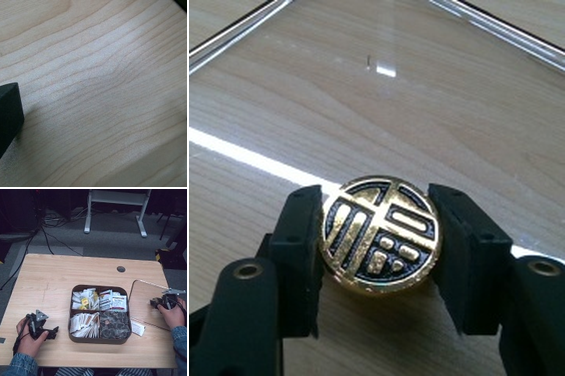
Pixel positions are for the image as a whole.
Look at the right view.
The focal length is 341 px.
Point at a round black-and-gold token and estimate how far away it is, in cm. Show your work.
Location: (379, 234)
Edge pixels: (381, 176), (381, 293)
Size in pixels = 293 - 176 = 117 px
True size ≈ 3.1 cm
Depth = focal length * true size / size in pixels = 341 * 3.1 / 117 = 9.0 cm
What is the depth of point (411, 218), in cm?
8.7
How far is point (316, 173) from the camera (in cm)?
13.0
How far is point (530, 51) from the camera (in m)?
0.161
